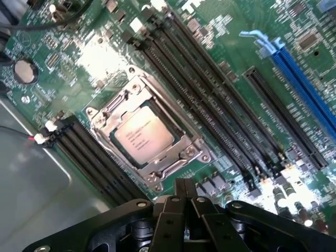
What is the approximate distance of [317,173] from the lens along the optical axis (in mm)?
163

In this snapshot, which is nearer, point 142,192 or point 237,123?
point 237,123

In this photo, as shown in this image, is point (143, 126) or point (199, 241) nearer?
point (199, 241)

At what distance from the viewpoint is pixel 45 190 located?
0.605 ft

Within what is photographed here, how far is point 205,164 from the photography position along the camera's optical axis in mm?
181

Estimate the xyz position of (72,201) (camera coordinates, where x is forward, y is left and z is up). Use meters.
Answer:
(0.199, 0.092, -0.071)

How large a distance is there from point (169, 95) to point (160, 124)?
0.025m

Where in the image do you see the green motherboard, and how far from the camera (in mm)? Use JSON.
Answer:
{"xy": [95, 58], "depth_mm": 174}

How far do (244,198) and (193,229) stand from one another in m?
0.097

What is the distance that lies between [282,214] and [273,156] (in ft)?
0.188

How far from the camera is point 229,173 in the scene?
179mm

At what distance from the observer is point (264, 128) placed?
15.9 centimetres

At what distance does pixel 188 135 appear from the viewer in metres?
0.173

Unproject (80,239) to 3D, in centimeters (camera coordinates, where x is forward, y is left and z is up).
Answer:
(7.6, 3.2, -4.1)

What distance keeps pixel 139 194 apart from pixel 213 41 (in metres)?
0.153

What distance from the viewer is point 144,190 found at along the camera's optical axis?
0.671 feet

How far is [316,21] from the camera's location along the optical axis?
133mm

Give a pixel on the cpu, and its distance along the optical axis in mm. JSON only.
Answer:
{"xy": [142, 137], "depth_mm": 178}

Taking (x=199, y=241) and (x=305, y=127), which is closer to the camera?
(x=199, y=241)
